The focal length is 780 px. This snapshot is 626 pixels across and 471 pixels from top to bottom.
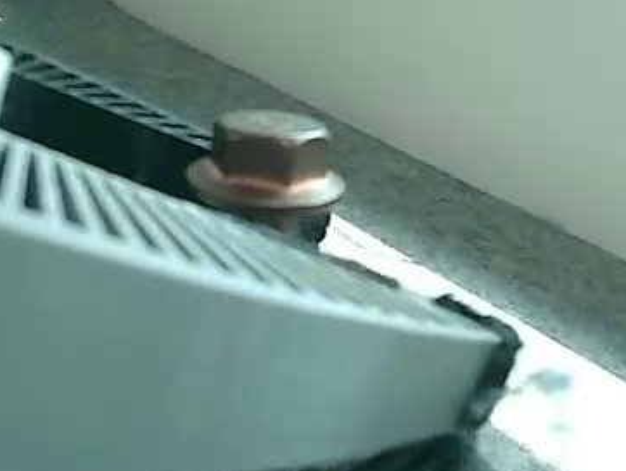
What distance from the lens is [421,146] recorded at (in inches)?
21.33

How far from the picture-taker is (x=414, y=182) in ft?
1.662

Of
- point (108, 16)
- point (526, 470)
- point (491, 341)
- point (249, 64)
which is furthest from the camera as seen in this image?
point (108, 16)

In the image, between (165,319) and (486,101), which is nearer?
(165,319)

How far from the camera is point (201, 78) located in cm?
59.0

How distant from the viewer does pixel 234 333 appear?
0.206 ft

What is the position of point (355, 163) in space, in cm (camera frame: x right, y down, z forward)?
(2.8, -4.7, 51.3)

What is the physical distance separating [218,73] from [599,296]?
329 millimetres

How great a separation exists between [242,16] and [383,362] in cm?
57.1

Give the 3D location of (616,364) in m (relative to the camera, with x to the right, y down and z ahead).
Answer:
(0.144, 0.061, 0.380)

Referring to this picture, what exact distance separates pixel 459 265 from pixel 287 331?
37.2 cm

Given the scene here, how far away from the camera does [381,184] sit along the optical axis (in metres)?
0.495

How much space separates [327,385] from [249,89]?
53.7 centimetres

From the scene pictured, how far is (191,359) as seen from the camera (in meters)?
0.061

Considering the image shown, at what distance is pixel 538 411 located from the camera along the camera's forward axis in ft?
1.111

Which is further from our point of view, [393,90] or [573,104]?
[393,90]

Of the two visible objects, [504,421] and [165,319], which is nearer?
[165,319]

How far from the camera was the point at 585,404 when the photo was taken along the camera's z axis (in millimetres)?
350

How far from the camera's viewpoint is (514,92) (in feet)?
1.612

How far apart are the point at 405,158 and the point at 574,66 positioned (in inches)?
4.97

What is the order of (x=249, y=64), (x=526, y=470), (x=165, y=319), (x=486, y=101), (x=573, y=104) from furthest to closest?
(x=249, y=64), (x=486, y=101), (x=573, y=104), (x=526, y=470), (x=165, y=319)

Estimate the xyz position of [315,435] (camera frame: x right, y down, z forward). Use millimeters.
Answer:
(0, 18, 72)

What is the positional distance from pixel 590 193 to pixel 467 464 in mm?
419
